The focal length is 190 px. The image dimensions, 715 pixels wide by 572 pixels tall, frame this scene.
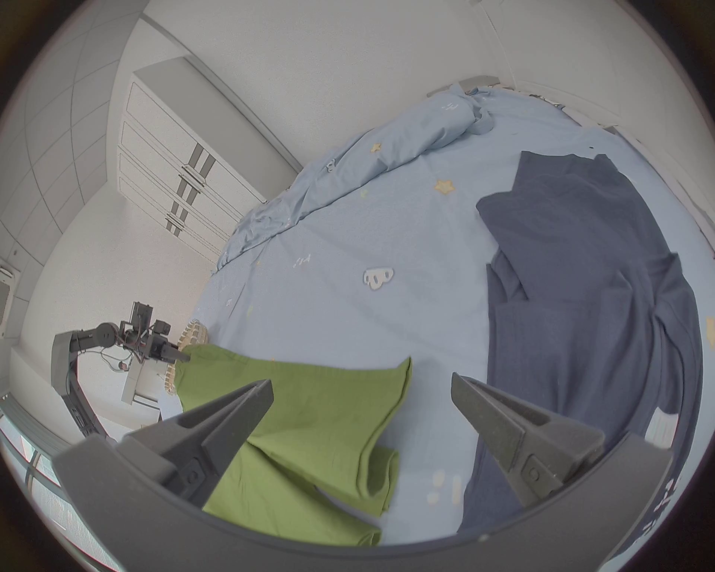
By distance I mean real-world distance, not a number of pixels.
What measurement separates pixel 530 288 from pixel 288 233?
2.058 ft

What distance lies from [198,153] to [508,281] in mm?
1688

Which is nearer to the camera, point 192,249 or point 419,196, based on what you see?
point 419,196

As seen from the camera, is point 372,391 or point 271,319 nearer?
point 372,391

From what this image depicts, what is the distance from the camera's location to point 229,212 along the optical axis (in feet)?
4.49

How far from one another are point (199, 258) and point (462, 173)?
110.06 inches

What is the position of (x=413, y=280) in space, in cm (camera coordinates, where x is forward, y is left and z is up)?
(23.7, -7.1, 0.7)

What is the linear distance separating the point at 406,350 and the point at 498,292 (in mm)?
112

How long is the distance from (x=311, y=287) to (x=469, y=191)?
31.8 centimetres

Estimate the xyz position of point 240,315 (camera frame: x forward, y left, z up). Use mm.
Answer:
(495, 331, -81)

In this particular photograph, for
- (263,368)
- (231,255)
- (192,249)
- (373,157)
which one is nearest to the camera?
(263,368)

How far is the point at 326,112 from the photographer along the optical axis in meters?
1.08

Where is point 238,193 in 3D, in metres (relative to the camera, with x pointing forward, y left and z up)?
(1.202, 0.867, 0.682)

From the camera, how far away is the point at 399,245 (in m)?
0.28

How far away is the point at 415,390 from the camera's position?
168 mm

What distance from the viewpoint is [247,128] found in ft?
3.64

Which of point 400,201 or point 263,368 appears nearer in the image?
point 263,368

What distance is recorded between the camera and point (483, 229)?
212mm

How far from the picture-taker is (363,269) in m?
0.30

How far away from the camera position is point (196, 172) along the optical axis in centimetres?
103.3

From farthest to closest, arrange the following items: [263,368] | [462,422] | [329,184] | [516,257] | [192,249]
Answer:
1. [192,249]
2. [329,184]
3. [263,368]
4. [516,257]
5. [462,422]

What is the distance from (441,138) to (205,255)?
8.613 ft

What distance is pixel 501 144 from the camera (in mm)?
269
